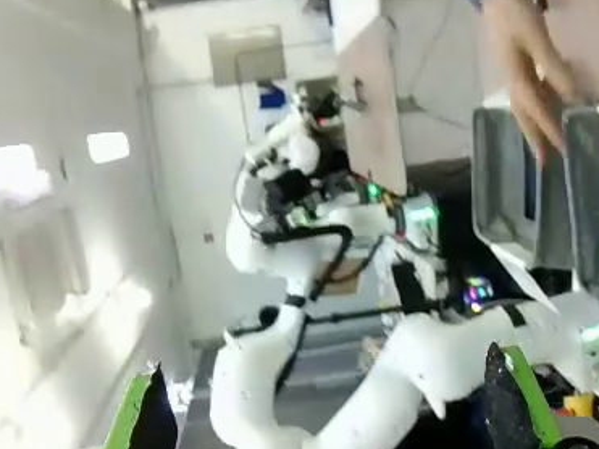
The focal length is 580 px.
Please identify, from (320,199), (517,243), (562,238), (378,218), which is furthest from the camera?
(378,218)

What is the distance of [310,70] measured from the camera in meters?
5.453

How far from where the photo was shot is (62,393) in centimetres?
281.0

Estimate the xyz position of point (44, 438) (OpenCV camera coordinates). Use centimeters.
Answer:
(-122.3, 102.0, 251.4)

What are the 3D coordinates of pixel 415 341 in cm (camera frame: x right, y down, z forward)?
(18.2, 18.3, 89.8)

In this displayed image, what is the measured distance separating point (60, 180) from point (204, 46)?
246.2 cm

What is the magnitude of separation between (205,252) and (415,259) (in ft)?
12.052

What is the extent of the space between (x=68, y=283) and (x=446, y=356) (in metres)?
2.822

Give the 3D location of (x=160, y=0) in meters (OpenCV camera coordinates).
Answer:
(-1.320, -2.128, 5.235)

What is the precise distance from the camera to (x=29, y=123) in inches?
122.63

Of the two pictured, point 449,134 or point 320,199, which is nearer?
point 320,199

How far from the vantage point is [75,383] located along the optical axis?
2.988 meters

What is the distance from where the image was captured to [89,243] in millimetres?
3639

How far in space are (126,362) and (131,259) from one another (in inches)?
33.84

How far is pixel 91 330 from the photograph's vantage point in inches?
132.85

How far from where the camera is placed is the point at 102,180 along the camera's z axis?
4048 mm

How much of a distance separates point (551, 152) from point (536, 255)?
130 millimetres

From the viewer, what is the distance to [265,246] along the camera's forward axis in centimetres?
96.5

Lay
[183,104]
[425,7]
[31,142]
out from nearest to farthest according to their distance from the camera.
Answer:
[425,7] < [31,142] < [183,104]

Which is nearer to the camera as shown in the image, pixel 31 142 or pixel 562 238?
pixel 562 238

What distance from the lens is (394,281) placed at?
7.005 feet

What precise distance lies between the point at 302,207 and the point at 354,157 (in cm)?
187.7

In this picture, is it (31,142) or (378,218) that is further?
(31,142)
